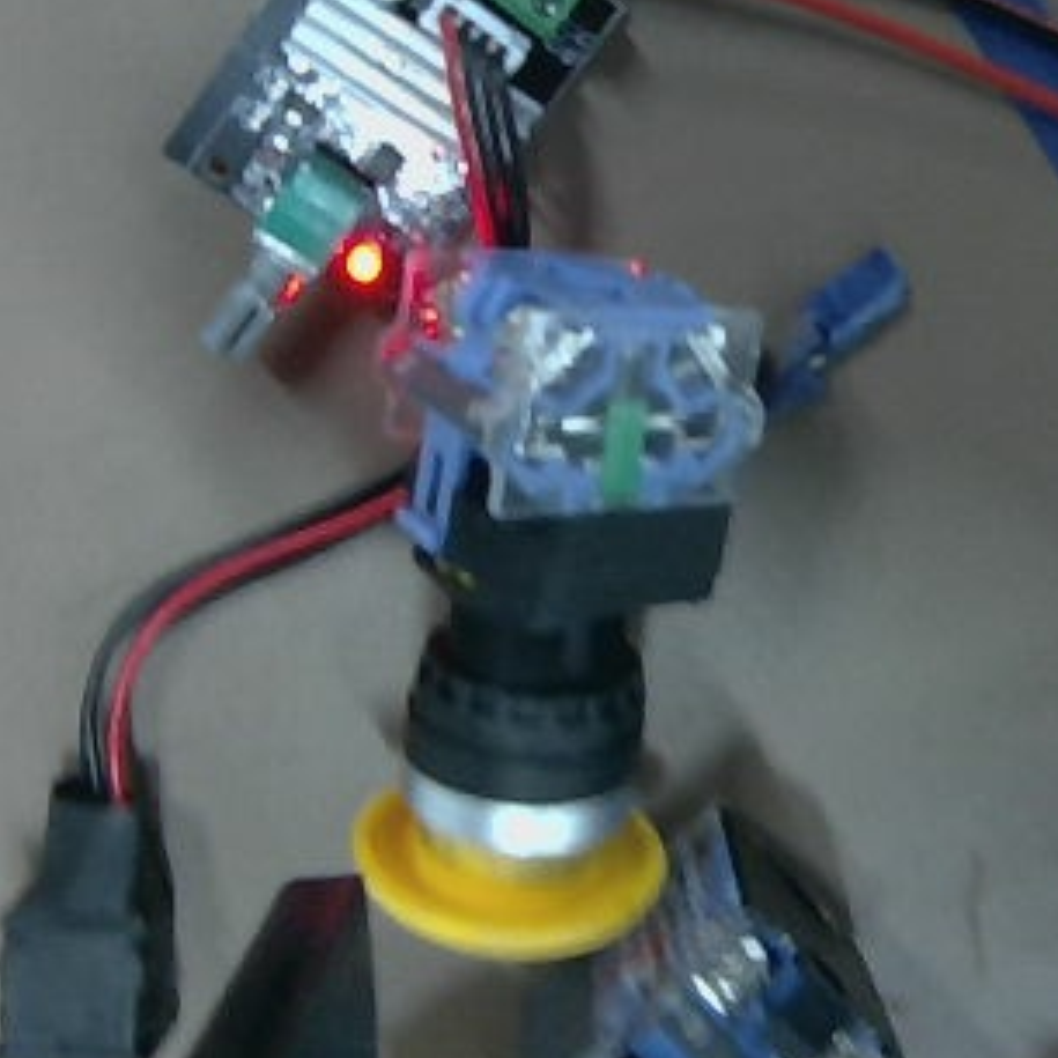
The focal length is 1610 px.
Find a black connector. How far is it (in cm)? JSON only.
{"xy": [84, 962], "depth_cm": 21.1}
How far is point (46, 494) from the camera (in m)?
0.22
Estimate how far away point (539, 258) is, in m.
0.20
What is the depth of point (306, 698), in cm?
22.1
